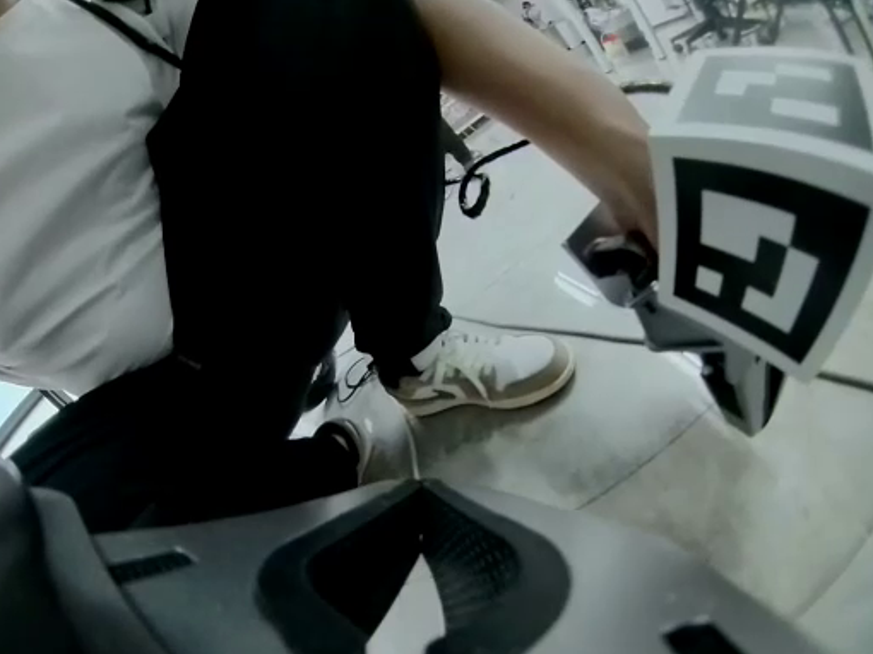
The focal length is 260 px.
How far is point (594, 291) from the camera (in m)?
0.315
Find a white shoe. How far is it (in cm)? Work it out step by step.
Position in the image: (500, 372)
Edges: (420, 374), (574, 362)
Apparent span = sqrt((574 - 420)^2 + (374 - 362)^2) = 154 px
True span ≈ 18.9 cm
Depth = focal length * true span / apparent span = 260 * 18.9 / 154 = 31.9 cm
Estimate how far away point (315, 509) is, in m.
0.074
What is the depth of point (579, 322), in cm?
30.8
